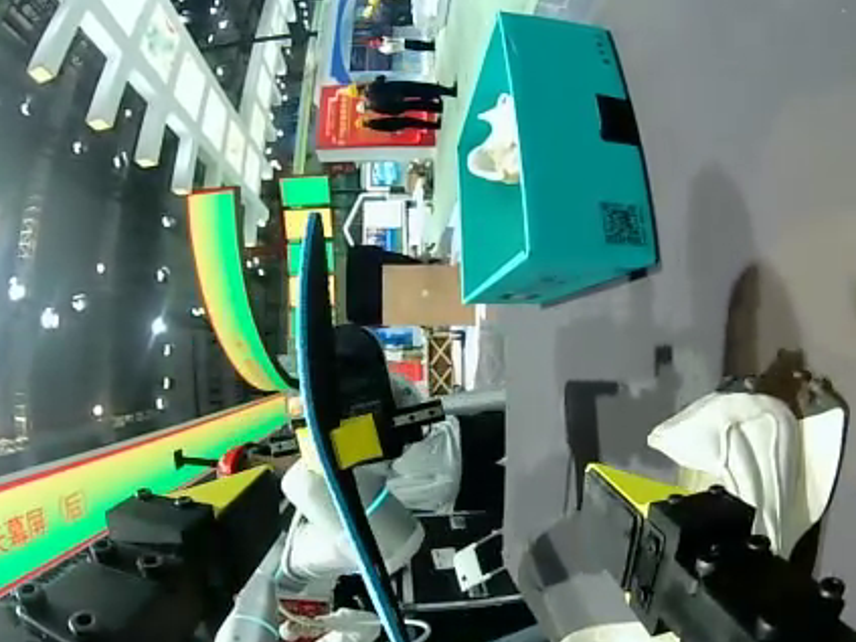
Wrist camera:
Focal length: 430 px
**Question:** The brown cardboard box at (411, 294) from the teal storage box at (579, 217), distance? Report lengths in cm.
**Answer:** 477.6 centimeters.

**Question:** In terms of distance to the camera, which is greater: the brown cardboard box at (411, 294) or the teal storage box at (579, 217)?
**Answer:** The brown cardboard box.

